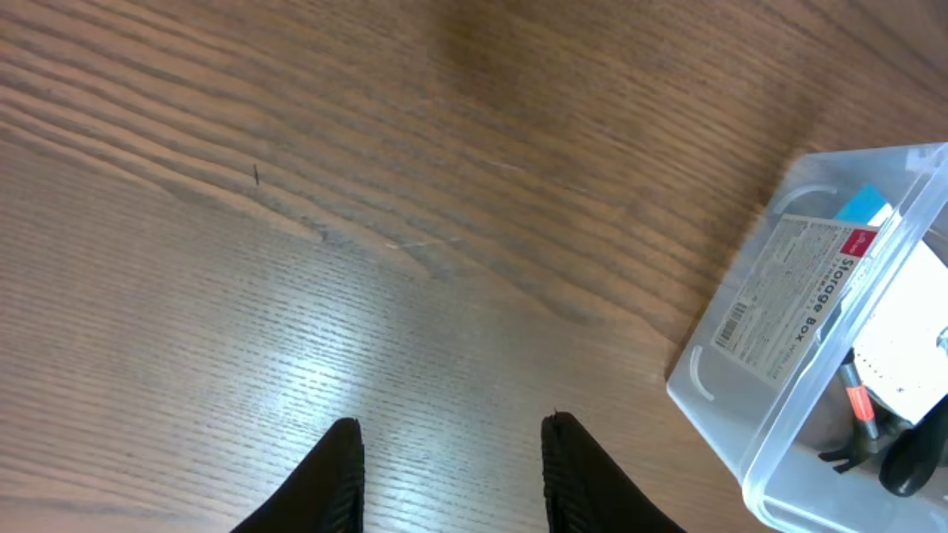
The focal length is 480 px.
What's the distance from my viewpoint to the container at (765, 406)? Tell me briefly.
Approximately 8 in.
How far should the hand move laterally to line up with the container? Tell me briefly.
It comes to 5 in to the right.
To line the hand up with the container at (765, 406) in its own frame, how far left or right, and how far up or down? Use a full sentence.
Move the gripper 5 in to the right and 3 in down.
